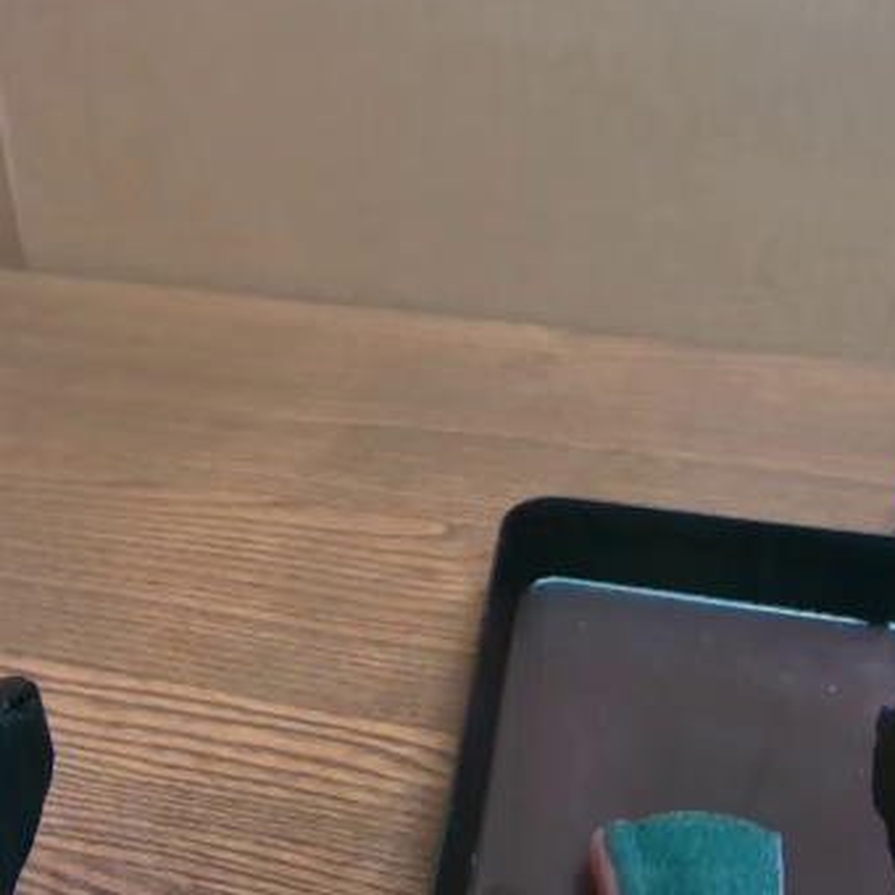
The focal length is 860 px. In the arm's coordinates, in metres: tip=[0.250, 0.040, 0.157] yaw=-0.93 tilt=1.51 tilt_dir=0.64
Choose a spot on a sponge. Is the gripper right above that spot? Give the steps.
Sponge: at (677, 854)
Going straight down, the gripper lands: below the image
Offset right in the image ≈ 0.067 m
Offset up in the image ≈ 0.081 m
Image right, in the arm's axes = (cos(yaw), sin(yaw)) = (cos(-0.93), sin(-0.93)) = (0.598, -0.802)
Image up, in the arm's axes = (-sin(yaw), cos(yaw)) = (0.802, 0.598)
Move = offset right × image right + offset up × image up = 0.067 × (0.598, -0.802) + 0.081 × (0.802, 0.598) = (0.105, -0.005) m
New position = tip + move = (0.250, 0.040) + (0.105, -0.005) = (0.355, 0.035) m
Length of the move = √(0.105² + (-0.005)²) = 0.105 m
Lined up (within 0.02 m)? 0.105 ≥ 0.02, so no
